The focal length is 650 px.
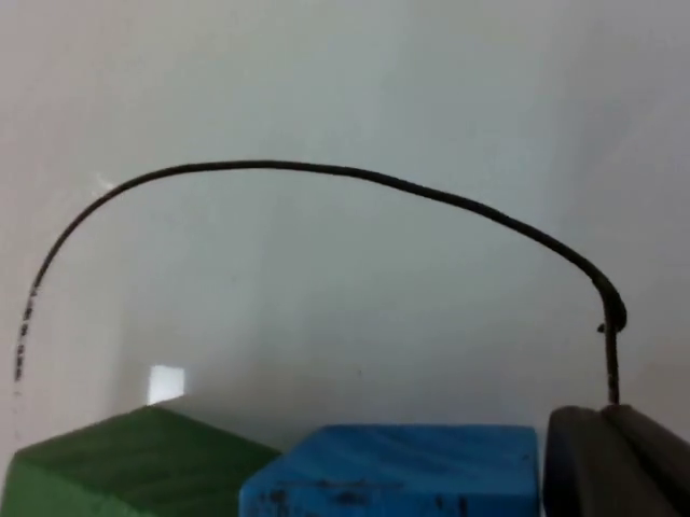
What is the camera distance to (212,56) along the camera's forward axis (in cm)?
16.9

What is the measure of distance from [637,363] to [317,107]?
3.69 inches

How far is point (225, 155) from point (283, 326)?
0.152 feet

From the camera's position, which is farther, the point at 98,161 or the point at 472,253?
the point at 98,161

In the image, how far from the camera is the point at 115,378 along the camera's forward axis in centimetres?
17.6

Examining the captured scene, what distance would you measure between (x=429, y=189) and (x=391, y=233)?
14 mm

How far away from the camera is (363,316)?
0.158 meters

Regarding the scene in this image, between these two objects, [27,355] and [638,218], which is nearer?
[638,218]

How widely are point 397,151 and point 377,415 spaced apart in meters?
0.063

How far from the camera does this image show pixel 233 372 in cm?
16.7

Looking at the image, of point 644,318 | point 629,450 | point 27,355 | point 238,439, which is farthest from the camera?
point 27,355

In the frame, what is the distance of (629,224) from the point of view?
0.466ft

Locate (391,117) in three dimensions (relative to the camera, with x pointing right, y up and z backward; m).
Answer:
(0.011, 0.038, -0.156)

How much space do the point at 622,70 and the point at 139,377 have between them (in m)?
0.138

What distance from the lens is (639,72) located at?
0.464ft

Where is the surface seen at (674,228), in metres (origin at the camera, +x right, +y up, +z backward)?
(0.070, 0.010, -0.140)

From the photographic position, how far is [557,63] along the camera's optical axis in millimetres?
146

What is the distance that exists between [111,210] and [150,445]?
0.067 meters

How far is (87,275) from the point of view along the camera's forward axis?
0.587 ft

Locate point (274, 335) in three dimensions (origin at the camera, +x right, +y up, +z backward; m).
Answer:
(-0.017, -0.015, -0.164)

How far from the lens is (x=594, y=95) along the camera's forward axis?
144mm

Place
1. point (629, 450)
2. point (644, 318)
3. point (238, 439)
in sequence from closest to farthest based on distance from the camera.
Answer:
point (629, 450) < point (644, 318) < point (238, 439)

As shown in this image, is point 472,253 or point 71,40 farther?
point 71,40
